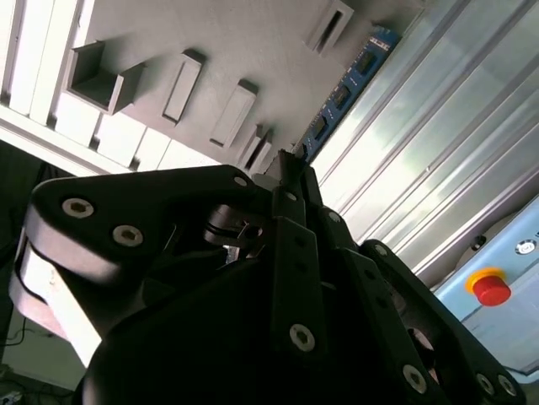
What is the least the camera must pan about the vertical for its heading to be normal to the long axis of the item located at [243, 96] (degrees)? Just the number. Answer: 61
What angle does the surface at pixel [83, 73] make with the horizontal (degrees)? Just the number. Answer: 86
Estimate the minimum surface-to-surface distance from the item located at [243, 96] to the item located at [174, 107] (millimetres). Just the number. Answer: 28
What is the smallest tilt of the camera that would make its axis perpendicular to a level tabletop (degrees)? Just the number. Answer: 33
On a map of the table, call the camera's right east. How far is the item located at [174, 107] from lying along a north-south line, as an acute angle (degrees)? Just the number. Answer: 27
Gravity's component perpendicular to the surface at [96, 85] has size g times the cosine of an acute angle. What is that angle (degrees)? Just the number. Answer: 82
